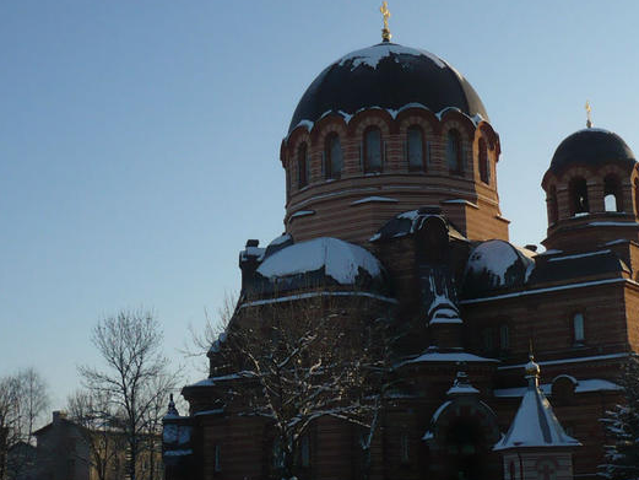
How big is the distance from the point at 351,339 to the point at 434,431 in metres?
4.72

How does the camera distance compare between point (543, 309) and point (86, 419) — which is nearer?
point (543, 309)

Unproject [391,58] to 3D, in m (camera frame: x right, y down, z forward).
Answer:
(3.50, -8.78, 47.85)

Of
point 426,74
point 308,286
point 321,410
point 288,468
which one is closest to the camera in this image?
point 288,468

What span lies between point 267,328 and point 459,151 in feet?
48.6

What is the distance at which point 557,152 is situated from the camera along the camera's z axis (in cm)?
4555

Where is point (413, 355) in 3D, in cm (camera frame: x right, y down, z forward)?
(388, 472, 4077)

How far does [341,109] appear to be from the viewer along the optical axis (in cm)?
4679

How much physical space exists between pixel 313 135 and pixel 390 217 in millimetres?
5802

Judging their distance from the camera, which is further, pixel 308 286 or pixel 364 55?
pixel 364 55

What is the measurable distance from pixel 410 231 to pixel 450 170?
548cm

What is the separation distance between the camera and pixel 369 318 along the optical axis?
39582 millimetres

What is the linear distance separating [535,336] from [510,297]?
2.00 m

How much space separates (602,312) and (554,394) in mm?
3896

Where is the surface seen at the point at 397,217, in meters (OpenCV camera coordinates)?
(3.49, -0.98, 44.02)

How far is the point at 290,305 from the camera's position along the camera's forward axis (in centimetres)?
3824

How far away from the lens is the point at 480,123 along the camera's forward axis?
47.7m

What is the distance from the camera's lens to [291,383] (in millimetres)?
30555

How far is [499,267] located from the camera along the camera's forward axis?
144 feet

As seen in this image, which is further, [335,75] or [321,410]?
[335,75]

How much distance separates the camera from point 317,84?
1930 inches

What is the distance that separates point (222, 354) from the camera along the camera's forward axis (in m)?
42.5

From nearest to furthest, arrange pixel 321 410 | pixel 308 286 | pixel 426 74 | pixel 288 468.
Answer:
1. pixel 288 468
2. pixel 321 410
3. pixel 308 286
4. pixel 426 74
